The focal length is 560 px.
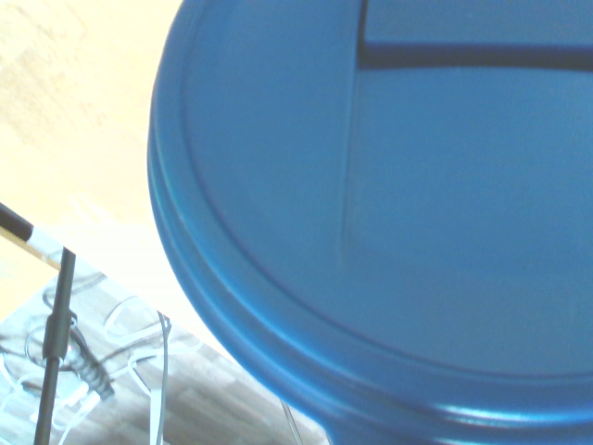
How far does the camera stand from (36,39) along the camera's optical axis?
350 millimetres

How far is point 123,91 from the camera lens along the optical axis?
15.05 inches

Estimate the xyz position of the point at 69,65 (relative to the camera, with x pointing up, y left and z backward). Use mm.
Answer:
(98, 146, -364)

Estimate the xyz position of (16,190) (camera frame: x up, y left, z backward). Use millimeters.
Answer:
(19, 202, -408)

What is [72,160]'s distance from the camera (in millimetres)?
404

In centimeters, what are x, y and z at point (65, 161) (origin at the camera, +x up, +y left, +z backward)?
(4.0, 16.5, -40.3)

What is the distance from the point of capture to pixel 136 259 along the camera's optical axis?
47.1 cm

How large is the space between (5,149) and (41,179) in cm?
3.1

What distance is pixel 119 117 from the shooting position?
1.288ft

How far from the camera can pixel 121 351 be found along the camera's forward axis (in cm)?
139.2

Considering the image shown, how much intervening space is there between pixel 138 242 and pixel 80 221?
4.9 centimetres

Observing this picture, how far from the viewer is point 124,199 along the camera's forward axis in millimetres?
434

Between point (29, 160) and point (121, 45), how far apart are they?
0.108 metres

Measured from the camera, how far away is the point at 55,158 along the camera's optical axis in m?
0.400

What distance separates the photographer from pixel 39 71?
362 millimetres

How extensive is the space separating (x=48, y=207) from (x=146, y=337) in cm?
101.5
